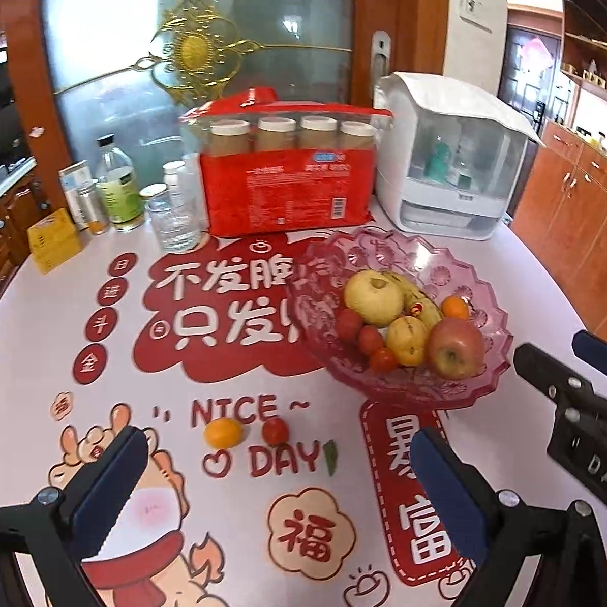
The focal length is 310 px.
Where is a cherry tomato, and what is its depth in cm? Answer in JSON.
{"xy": [275, 429], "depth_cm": 28.3}
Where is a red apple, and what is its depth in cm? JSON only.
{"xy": [456, 348], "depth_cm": 26.4}
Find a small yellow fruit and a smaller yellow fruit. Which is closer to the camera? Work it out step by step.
Small yellow fruit: at (405, 337), depth ≈ 31.0 cm
Smaller yellow fruit: at (221, 433), depth ≈ 27.5 cm
Depths: 27.5 < 31.0
Closer: smaller yellow fruit
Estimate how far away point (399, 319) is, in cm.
32.3
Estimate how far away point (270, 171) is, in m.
0.407
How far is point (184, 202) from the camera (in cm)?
47.4
